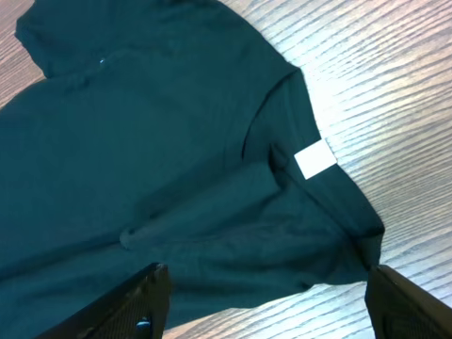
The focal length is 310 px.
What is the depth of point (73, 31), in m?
0.353
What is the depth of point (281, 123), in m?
0.309
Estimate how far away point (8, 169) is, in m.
0.380
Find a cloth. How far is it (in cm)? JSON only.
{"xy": [135, 172], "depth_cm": 34.7}
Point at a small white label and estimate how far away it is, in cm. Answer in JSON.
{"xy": [314, 158], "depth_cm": 30.3}
